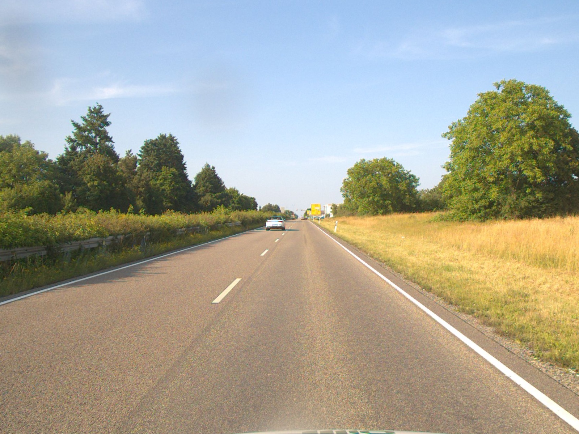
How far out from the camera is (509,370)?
229 inches

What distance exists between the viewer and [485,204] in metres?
48.8

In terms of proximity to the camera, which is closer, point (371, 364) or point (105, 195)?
point (371, 364)

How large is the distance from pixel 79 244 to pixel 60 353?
1126 cm

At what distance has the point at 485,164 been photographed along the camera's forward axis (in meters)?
48.7

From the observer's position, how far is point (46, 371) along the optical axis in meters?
5.87

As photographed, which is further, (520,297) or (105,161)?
(105,161)

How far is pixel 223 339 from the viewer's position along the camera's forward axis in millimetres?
7291

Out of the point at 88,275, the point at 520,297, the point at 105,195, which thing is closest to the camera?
the point at 520,297

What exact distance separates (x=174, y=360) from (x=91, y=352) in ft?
3.51

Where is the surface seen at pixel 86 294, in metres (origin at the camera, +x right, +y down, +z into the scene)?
(-3.88, 1.42, 11.41)

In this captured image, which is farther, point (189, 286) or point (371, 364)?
point (189, 286)

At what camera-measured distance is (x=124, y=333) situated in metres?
7.68

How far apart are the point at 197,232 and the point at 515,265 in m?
21.6

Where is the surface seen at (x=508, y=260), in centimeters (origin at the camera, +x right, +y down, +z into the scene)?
(716, 137, 1883)

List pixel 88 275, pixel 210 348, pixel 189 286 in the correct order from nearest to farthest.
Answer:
pixel 210 348 → pixel 189 286 → pixel 88 275

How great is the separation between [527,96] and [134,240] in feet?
120

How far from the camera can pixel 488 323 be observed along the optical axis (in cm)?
853

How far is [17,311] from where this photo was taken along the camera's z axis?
9600mm

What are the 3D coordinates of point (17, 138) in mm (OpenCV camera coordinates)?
(-34566, -9526, 75970)

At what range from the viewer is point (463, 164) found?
49112 millimetres

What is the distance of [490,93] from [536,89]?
12.2 feet

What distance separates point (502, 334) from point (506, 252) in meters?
12.6
